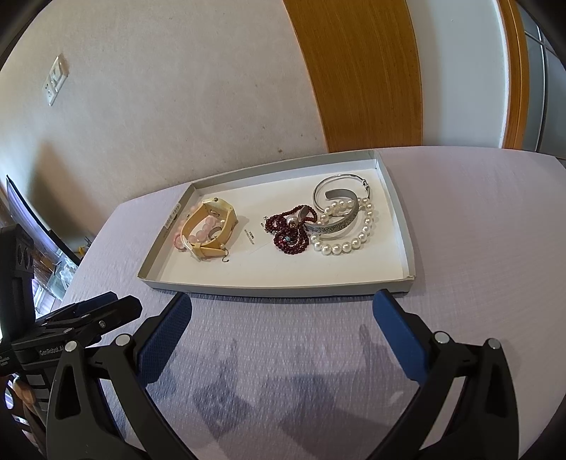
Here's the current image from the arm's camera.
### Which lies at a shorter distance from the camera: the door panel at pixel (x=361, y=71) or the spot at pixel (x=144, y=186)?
door panel at pixel (x=361, y=71)

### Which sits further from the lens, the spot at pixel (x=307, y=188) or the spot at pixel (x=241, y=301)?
spot at pixel (x=307, y=188)

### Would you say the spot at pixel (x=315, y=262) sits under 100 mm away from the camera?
No

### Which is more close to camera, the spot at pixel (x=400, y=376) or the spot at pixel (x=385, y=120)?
spot at pixel (x=400, y=376)

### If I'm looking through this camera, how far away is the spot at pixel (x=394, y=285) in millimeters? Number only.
147

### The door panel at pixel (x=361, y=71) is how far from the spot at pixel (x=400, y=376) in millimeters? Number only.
341

